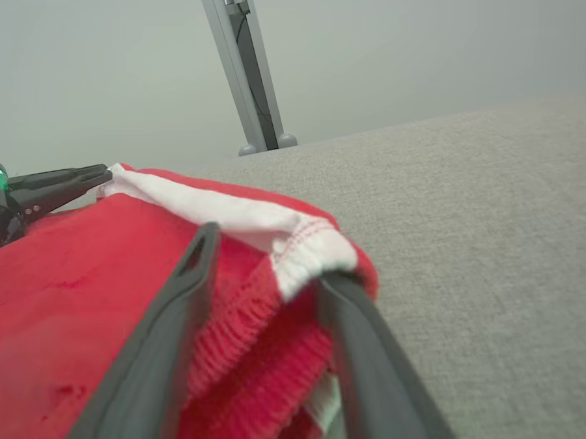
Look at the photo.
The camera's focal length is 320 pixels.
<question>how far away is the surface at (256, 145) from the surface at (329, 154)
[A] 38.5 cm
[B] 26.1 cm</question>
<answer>A</answer>
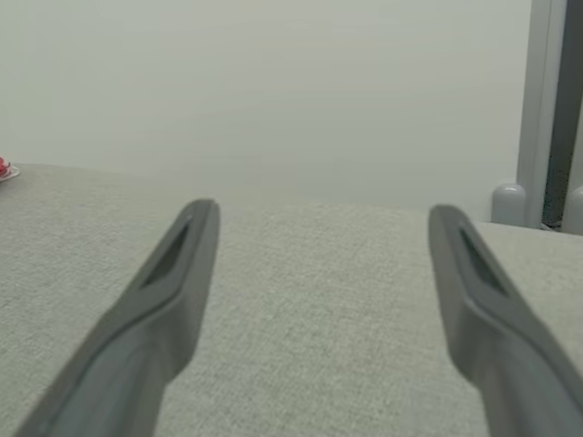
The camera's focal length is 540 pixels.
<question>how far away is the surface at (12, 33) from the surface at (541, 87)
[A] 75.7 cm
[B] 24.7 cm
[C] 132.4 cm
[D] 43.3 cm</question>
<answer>A</answer>
